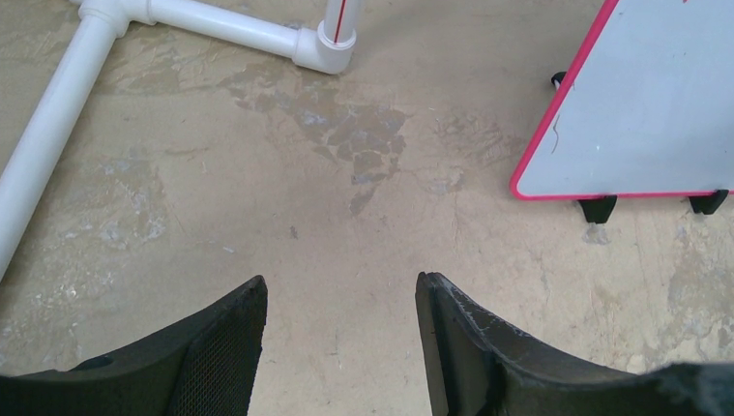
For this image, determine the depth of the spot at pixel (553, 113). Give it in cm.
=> 31.6 centimetres
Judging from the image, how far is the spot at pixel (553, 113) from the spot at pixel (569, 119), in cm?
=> 1.6 centimetres
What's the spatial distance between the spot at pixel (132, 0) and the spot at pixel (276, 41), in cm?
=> 11.9 centimetres
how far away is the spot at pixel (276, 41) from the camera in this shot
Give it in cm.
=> 37.1 centimetres
